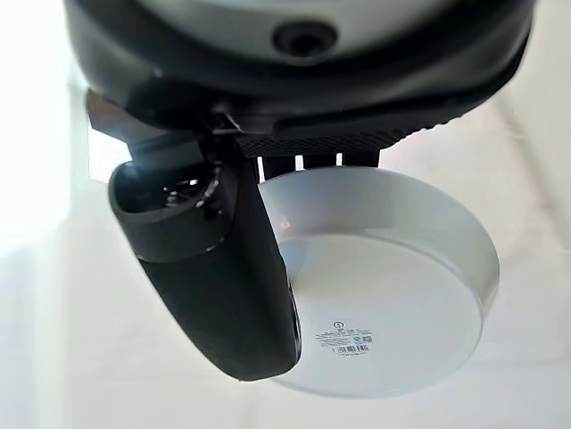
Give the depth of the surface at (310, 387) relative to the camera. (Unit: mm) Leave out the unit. 179
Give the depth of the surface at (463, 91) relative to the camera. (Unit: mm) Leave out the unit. 51
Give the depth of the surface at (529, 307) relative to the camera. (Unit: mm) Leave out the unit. 430
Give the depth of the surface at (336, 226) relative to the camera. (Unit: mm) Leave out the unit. 105
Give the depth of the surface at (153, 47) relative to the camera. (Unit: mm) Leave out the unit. 43
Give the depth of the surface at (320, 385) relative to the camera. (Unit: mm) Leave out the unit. 177
